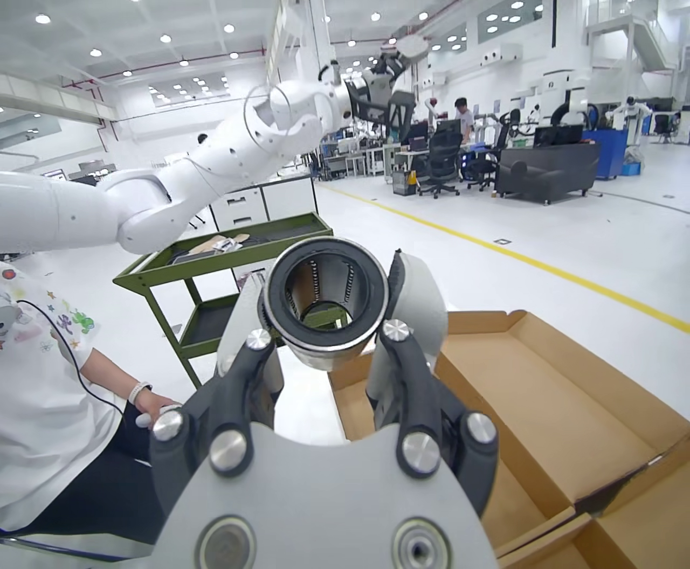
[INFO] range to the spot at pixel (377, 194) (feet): 16.3
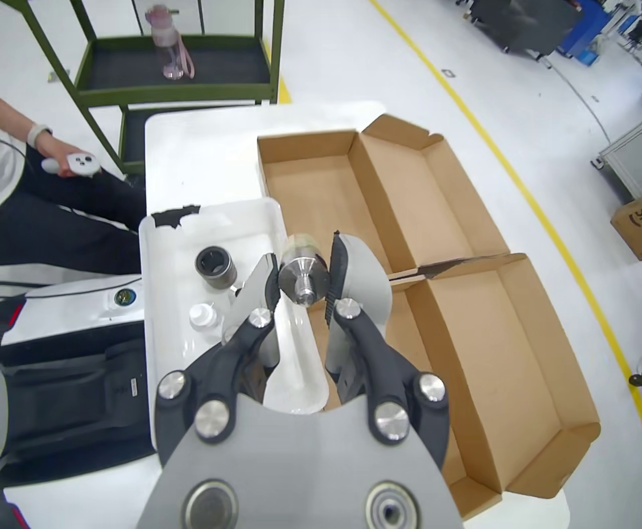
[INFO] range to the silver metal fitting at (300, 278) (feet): 0.4
